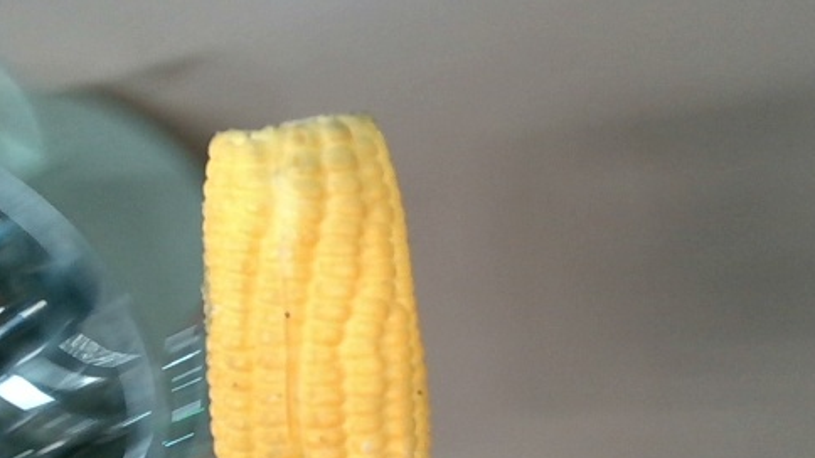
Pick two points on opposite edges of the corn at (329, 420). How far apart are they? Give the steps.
Real span ≈ 4.4 cm
Edge pixels: (213, 430), (428, 412)
Apparent span = √((428 − 213)² + (430 − 412)²) = 216 px
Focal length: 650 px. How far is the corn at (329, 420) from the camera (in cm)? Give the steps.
Distance from the camera = focal length × real span ÷ apparent span = 650 × 4.4 ÷ 216 = 13.2 cm
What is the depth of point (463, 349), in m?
0.410
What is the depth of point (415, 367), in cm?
13.2
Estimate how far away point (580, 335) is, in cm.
38.8
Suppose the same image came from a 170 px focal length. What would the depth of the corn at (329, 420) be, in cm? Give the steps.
Distance from the camera = focal length × real span ÷ apparent span = 170 × 4.4 ÷ 216 = 3.5 cm
